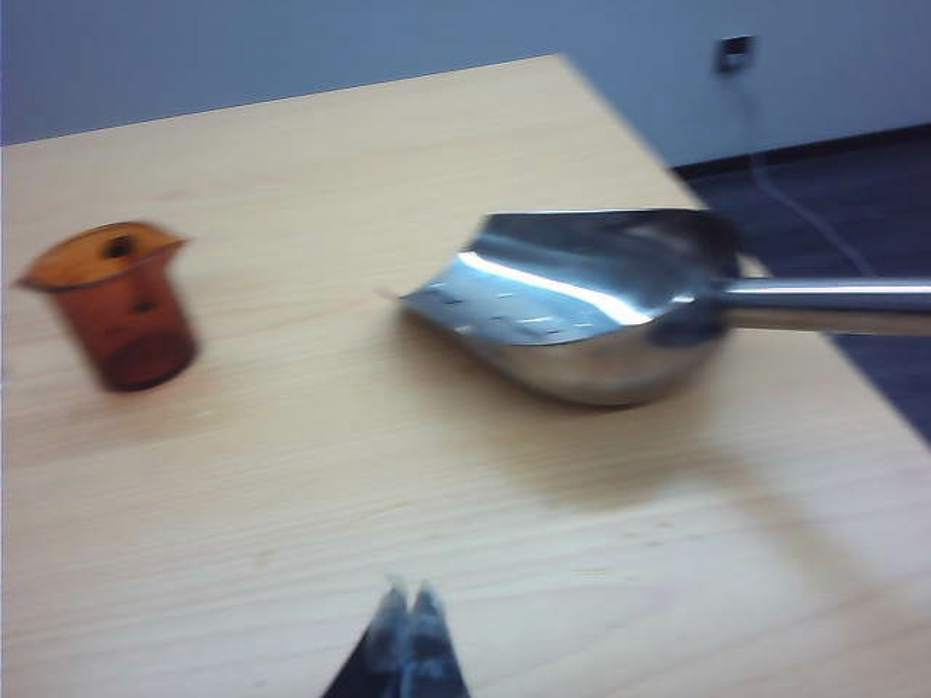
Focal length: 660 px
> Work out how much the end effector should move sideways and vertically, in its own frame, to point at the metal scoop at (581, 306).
Right: 5.6 centimetres, then down: 6.7 centimetres.
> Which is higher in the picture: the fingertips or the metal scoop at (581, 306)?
The metal scoop at (581, 306).
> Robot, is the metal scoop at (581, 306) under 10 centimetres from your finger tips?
No.
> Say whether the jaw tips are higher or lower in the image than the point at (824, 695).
Higher.
